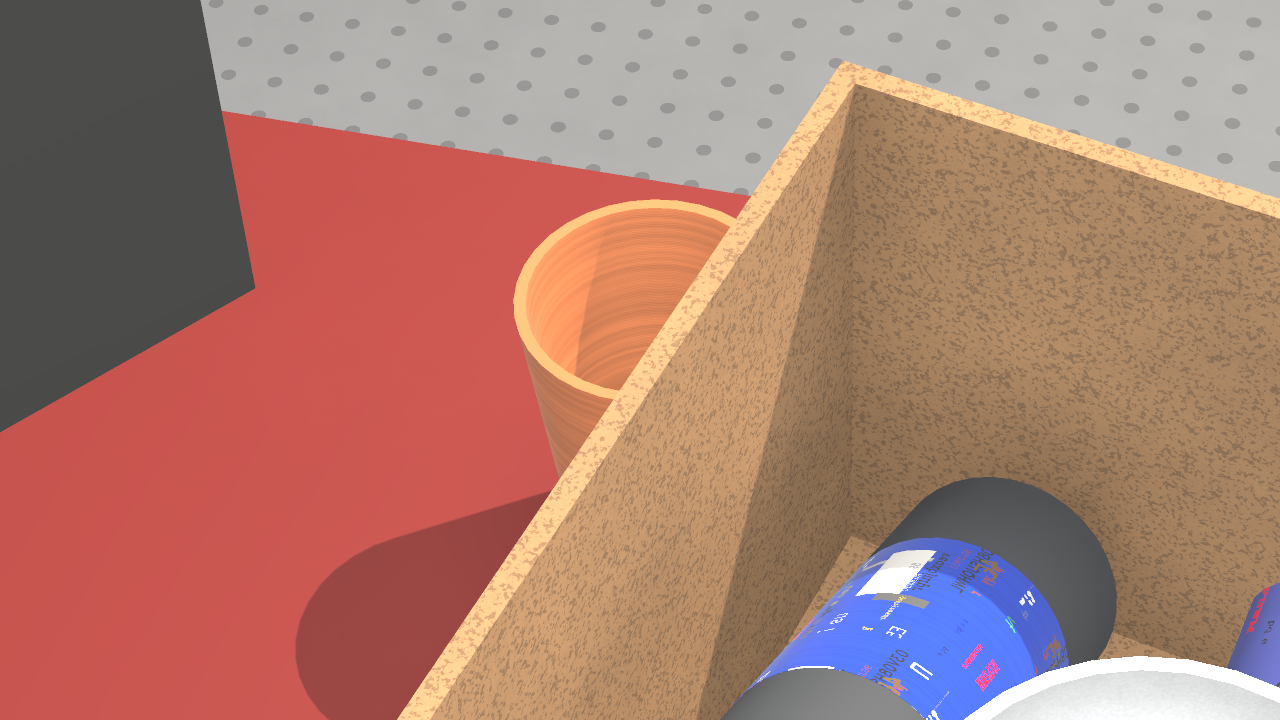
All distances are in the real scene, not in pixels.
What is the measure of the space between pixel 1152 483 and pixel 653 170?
1101mm

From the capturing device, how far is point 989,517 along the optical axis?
0.80 m

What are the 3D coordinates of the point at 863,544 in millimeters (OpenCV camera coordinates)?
(60, 49, 879)

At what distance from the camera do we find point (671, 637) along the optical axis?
766 millimetres

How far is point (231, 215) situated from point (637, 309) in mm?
164

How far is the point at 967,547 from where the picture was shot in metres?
0.79

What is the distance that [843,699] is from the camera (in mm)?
713

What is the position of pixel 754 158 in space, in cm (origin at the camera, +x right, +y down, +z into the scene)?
(6.6, -11.6, 189.4)

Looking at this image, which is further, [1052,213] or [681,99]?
[681,99]

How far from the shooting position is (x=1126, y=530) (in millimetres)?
823

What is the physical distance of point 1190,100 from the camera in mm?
1911

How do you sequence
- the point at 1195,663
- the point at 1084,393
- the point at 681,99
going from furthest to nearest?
the point at 681,99
the point at 1084,393
the point at 1195,663

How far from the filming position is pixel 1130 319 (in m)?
0.77

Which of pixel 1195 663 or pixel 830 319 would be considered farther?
pixel 830 319

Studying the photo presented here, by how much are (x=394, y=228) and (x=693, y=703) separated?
226 millimetres

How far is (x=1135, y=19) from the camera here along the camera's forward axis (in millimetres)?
1958

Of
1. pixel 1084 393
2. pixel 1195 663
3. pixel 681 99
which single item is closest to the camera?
pixel 1195 663

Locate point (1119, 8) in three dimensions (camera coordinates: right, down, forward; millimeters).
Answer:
(287, -210, 1965)

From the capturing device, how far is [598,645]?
2.362ft

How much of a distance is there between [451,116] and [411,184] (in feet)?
3.13

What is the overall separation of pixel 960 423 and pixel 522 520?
0.13m

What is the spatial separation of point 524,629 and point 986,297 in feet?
0.56

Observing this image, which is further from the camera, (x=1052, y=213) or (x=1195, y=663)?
(x=1052, y=213)
